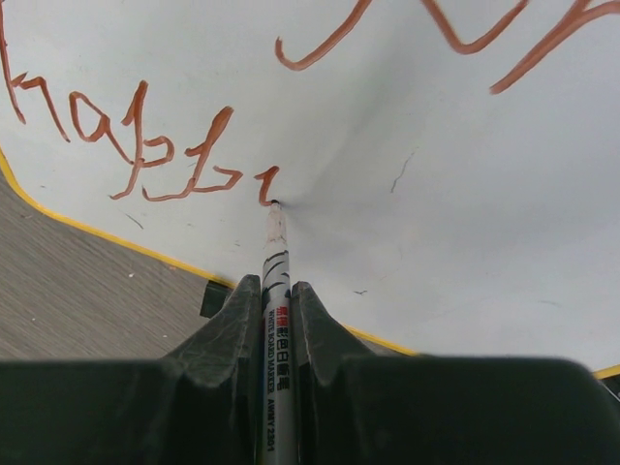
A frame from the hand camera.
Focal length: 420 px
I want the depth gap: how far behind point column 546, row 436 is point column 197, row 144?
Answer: Approx. 14.1 centimeters.
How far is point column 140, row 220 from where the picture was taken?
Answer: Approx. 23.1 centimeters.
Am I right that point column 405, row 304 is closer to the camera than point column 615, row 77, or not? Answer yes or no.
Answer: No.
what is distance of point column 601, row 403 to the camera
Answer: Approx. 3.3 centimeters.
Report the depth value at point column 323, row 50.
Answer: Approx. 12.9 centimeters.
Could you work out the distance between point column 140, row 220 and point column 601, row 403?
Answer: Approx. 23.1 centimeters.
